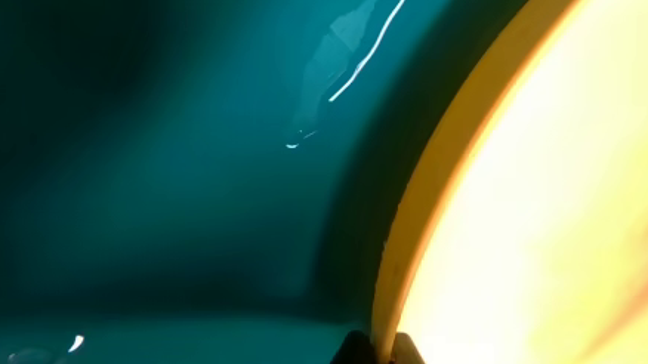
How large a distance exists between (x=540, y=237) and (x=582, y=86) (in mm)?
34

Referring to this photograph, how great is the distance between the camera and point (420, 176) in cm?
8.9

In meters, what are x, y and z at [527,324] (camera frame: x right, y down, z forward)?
(0.051, 0.036, 0.115)

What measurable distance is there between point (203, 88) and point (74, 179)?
0.076 ft

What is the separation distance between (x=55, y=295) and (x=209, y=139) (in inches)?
1.41

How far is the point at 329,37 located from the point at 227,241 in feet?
0.130

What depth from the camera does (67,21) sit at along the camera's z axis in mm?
66

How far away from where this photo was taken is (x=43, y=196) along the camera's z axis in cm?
7.5

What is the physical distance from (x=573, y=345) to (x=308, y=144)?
99 mm

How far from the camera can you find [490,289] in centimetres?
10.4

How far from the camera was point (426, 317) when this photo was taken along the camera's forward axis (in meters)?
0.101

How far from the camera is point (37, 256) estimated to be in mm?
78

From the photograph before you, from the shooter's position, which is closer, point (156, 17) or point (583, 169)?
point (156, 17)

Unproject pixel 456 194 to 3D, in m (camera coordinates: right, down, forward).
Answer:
(0.025, 0.002, 0.089)

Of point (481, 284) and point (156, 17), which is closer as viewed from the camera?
point (156, 17)

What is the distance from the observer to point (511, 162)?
0.090m

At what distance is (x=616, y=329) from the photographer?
0.427 feet

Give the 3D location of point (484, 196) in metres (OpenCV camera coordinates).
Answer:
(0.032, 0.003, 0.092)

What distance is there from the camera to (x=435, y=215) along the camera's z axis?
0.280 feet

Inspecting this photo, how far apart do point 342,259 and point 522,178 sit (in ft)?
0.130

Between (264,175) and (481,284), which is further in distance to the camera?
(481,284)
